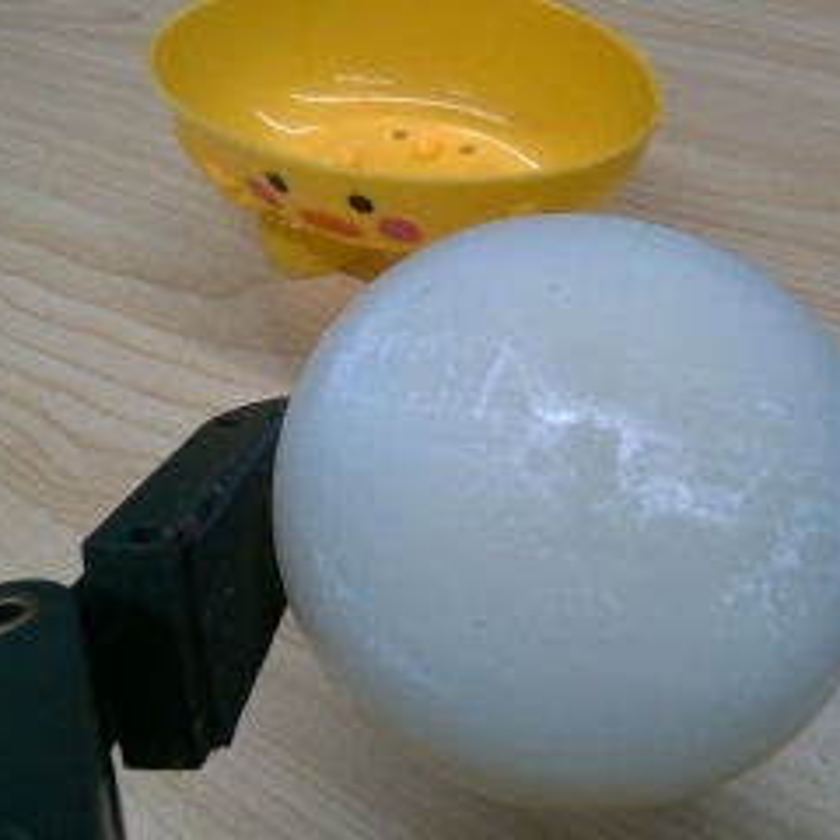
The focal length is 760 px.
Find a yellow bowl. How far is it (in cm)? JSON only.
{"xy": [404, 120], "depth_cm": 21.6}
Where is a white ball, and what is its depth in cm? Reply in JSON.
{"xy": [582, 509], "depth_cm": 7.0}
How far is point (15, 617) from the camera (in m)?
0.064
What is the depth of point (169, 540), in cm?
6.7
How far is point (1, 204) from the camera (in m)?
0.245
